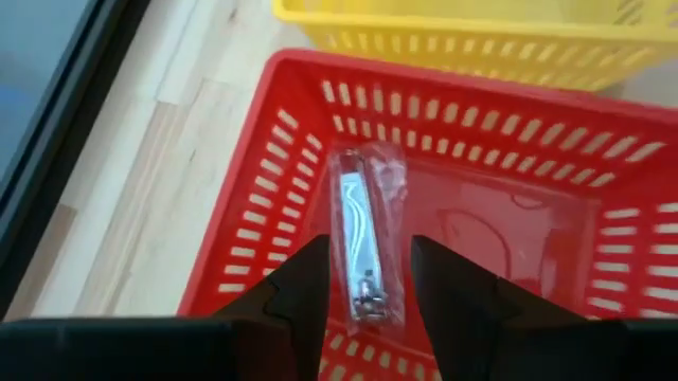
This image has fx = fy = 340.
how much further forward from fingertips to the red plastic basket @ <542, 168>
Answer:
1.6 in
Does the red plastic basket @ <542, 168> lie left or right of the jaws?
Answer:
right
